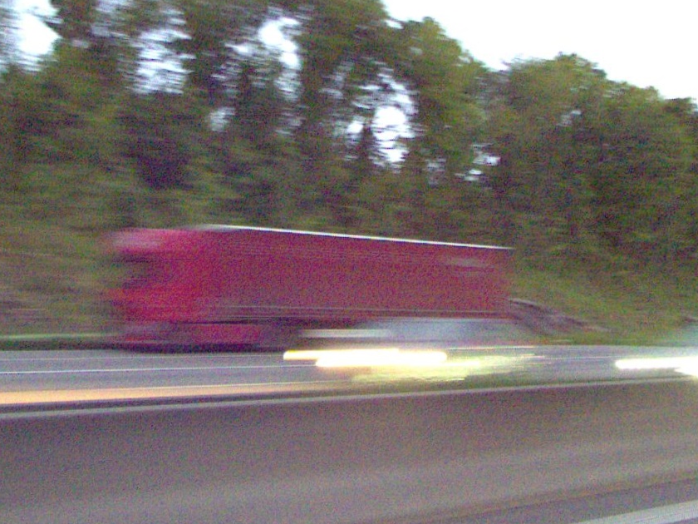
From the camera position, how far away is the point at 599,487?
686 centimetres

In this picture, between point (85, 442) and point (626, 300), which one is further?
point (626, 300)

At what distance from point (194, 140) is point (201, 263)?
117 feet

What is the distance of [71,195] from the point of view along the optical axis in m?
51.8

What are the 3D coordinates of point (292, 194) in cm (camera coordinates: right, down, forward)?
(-456, -515, 6533)

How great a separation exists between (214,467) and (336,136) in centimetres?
6596

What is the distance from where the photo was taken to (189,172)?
202 feet

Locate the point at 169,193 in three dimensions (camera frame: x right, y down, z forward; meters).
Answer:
(-15.01, -5.56, 67.15)

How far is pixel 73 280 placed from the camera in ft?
140

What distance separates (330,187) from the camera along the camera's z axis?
236 feet

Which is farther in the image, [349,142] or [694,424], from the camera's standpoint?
[349,142]

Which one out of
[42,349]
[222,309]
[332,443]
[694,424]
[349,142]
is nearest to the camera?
[332,443]

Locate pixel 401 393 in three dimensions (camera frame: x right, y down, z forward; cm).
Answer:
(36, 90, 592)

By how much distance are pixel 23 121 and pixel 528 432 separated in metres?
62.4

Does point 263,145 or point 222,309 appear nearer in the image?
point 222,309

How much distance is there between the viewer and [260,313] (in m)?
27.2

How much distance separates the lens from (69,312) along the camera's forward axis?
126 feet

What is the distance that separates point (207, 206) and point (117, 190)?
7115 millimetres

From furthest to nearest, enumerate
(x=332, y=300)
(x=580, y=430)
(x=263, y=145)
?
(x=263, y=145), (x=332, y=300), (x=580, y=430)

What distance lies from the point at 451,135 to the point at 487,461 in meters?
74.3

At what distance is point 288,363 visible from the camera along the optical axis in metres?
22.8

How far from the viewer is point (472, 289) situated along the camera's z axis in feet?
111

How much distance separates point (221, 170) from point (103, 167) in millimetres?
11664
